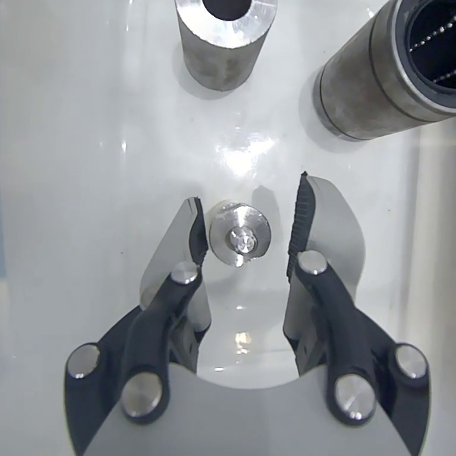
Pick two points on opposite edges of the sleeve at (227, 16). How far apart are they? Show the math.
True size ≈ 3.7 cm
Opposite edges: (178, 25), (276, 9)
Size in pixels = sqrt((276 - 178)^2 + (25 - 9)^2) = 99 px
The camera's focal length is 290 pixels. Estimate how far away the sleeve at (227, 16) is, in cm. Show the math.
Depth = focal length * true size / size in pixels = 290 * 3.7 / 99 = 10.8 cm
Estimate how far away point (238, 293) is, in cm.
16.4
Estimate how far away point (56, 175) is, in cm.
14.2
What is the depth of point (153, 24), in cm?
14.4
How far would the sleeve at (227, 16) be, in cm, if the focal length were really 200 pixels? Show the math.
Depth = focal length * true size / size in pixels = 200 * 3.7 / 99 = 7.5 cm
